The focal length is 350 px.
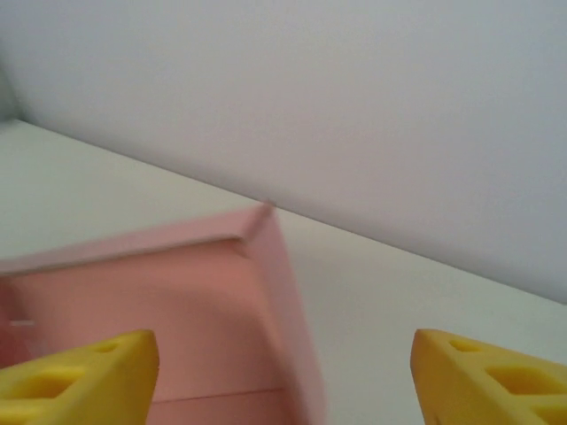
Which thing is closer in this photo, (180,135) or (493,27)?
(493,27)

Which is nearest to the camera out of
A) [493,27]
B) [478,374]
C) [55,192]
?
[478,374]

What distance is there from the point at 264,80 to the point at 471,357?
42.2 cm

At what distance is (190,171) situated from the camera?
59.5 cm

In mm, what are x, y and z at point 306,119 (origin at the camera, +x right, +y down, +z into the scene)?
(29, -121, 451)

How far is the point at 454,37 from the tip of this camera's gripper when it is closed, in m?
0.36

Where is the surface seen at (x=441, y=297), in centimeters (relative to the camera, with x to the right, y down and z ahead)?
(19.2, 10.5, 42.1)

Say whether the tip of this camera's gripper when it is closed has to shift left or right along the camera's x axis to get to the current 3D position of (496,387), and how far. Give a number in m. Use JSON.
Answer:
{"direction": "right", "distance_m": 0.038}

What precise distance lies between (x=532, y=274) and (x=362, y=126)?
0.31 meters

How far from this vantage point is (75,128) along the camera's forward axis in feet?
2.12

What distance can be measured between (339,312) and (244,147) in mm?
275

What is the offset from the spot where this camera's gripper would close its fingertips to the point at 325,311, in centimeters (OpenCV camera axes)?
(4.5, 7.8, 30.1)

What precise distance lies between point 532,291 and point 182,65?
577 millimetres

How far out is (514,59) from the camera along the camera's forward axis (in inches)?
12.90

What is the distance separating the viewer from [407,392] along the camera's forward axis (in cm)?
33.3

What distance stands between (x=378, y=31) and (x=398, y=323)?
1.040 feet

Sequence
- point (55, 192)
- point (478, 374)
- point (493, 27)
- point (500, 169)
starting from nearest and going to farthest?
point (478, 374), point (493, 27), point (500, 169), point (55, 192)

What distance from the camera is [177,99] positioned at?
0.51 meters

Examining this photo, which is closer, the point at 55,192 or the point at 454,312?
the point at 454,312

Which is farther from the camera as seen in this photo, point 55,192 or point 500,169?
point 55,192

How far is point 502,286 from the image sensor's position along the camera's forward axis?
44.3 cm

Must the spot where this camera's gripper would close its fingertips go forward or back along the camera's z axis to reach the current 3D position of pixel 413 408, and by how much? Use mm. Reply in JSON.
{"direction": "forward", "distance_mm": 229}

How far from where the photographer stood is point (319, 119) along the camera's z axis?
44.5 cm

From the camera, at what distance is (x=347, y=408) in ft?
1.04

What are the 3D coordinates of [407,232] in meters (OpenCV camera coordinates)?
(0.178, 0.029, 0.499)

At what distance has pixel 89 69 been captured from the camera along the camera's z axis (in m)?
0.54

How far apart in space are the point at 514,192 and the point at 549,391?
0.41 meters
